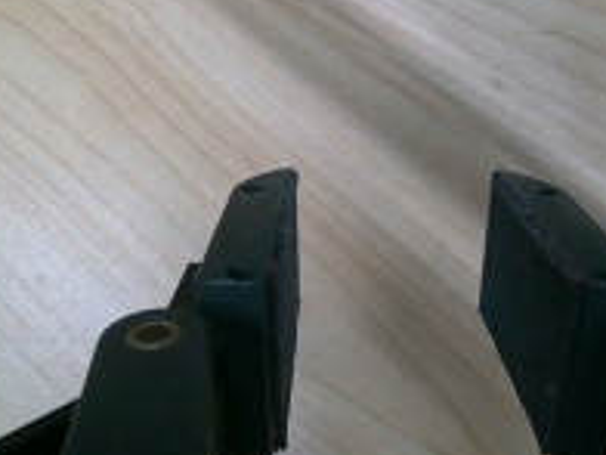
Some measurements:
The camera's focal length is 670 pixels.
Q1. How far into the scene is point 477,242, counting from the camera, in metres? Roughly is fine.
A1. 0.13 m

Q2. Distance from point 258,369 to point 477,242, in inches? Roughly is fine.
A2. 3 in

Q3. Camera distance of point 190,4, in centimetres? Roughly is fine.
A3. 15 cm

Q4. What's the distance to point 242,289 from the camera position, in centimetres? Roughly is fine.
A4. 7 cm

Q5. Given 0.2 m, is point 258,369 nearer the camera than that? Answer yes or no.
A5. yes

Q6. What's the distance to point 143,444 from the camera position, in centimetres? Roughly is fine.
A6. 6 cm

